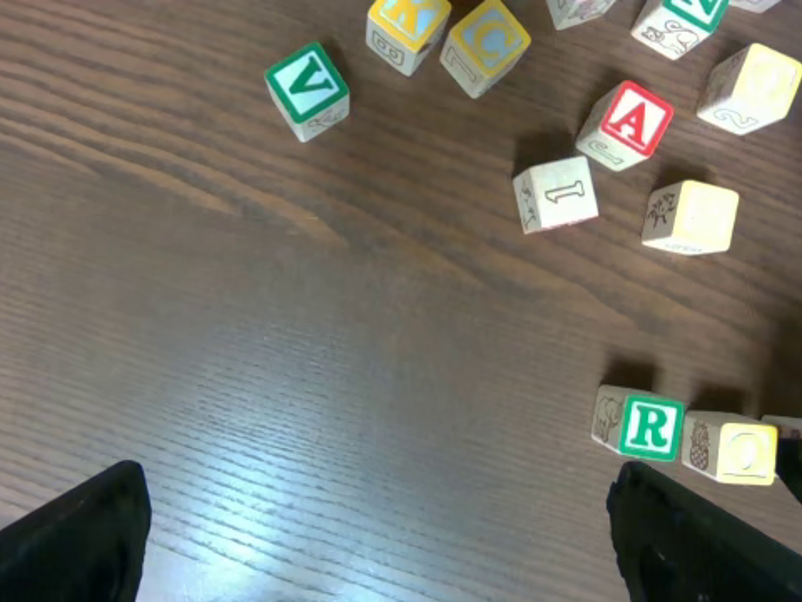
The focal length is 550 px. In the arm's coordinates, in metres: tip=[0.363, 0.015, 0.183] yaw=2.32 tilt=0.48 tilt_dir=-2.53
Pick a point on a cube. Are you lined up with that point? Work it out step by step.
Cube: at (401, 51)
Where the gripper would land: (345, 373)
Offset right in the image ~ 0.025 m
Offset up in the image ~ 0.160 m
Image right, in the arm's axes = (cos(yaw), sin(yaw)) = (cos(2.32), sin(2.32)) = (-0.681, 0.732)
Image up, in the arm's axes = (-sin(yaw), cos(yaw)) = (-0.732, -0.681)
Move = offset right * image right + offset up * image up = 0.025 * (-0.681, 0.732) + 0.160 * (-0.732, -0.681) = (-0.134, -0.091) m
Goal = tip + move = (0.363, 0.015) + (-0.134, -0.091) = (0.229, -0.076) m
Distance to move = sqrt((-0.134)**2 + (-0.091)**2) = 0.162 m
Lined up (within 0.02 m)? 0.162 >= 0.02, so no
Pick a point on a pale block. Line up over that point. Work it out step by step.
Pale block: at (729, 442)
Where the gripper would land: (345, 373)
Offset right in the image ~ 0.188 m
Offset up in the image ~ -0.030 m
Image right, in the arm's axes = (cos(yaw), sin(yaw)) = (cos(2.32), sin(2.32)) = (-0.681, 0.732)
Image up, in the arm's axes = (-sin(yaw), cos(yaw)) = (-0.732, -0.681)
Move = offset right * image right + offset up * image up = 0.188 * (-0.681, 0.732) + (-0.030) * (-0.732, -0.681) = (-0.106, 0.158) m
Goal = tip + move = (0.363, 0.015) + (-0.106, 0.158) = (0.257, 0.173) m
Distance to move = sqrt((-0.106)**2 + 0.158**2) = 0.190 m
Lined up before moving (within 0.02 m)? 0.190 >= 0.02, so no
